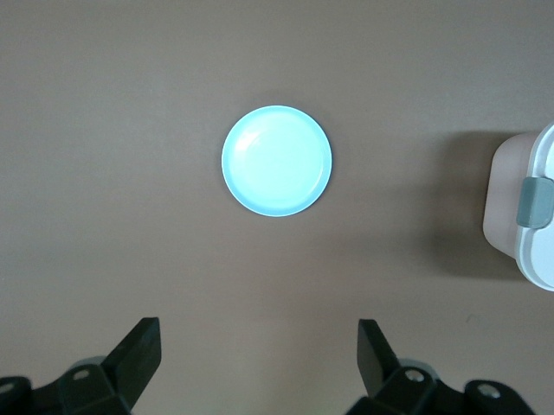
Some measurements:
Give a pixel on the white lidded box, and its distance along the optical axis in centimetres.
(527, 208), 42.6 cm
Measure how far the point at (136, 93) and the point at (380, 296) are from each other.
56.3 cm
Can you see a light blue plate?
yes
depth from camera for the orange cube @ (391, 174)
This image doesn't seem to have an orange cube in it.
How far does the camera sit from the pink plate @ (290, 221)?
I don't see a pink plate.
